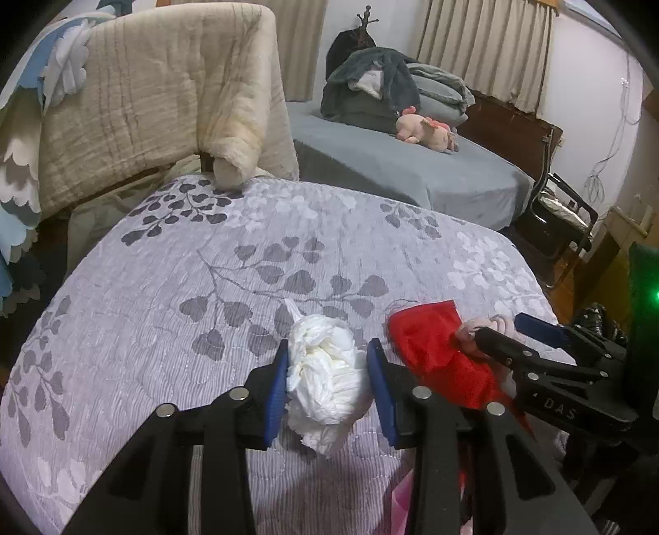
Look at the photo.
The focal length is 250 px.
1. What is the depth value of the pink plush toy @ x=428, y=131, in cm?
Roughly 95.8 centimeters
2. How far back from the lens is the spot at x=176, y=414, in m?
Roughly 0.061 meters
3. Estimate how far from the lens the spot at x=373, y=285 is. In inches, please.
Roughly 8.7 inches
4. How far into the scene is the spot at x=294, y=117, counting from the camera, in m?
Roughly 1.065 meters
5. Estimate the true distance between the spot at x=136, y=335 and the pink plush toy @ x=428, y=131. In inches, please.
Roughly 49.2 inches
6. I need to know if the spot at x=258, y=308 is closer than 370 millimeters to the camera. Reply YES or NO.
YES
